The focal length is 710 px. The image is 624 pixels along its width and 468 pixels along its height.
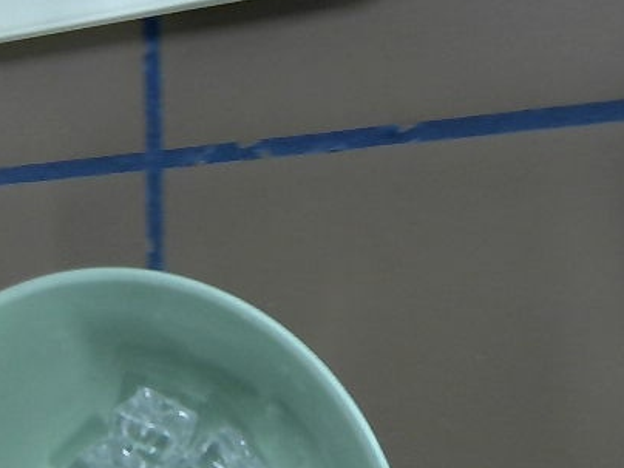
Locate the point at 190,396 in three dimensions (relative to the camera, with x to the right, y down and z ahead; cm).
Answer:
(-3.3, 4.5, 20.2)

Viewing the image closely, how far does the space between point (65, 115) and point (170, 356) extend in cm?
24.3

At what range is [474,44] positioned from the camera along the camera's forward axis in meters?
0.333

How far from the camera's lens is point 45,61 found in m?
0.402

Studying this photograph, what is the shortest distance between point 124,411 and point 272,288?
0.525 feet

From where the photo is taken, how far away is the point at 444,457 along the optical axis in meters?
0.330

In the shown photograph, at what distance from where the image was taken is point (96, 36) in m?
0.393

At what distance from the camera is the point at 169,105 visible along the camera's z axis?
37.8 cm

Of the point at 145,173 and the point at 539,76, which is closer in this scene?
the point at 539,76

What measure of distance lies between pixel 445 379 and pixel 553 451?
0.056 meters

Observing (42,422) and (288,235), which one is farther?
(288,235)

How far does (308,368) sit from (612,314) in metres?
0.180

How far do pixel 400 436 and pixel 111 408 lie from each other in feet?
0.562

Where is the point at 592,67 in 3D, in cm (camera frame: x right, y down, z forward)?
(12.8, -7.6, 31.7)

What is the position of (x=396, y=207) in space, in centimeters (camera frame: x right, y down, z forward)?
(4.0, -1.3, 34.1)

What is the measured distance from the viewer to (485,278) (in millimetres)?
327

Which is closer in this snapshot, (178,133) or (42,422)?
(42,422)

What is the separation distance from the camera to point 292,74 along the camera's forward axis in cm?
35.9

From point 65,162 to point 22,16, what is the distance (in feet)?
0.291

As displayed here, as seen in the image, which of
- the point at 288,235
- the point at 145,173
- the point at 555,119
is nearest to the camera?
the point at 555,119

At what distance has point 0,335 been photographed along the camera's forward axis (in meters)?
0.187

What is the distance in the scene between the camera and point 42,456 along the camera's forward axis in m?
0.202

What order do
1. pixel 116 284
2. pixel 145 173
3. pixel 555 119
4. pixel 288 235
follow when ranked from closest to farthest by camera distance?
pixel 116 284, pixel 555 119, pixel 288 235, pixel 145 173
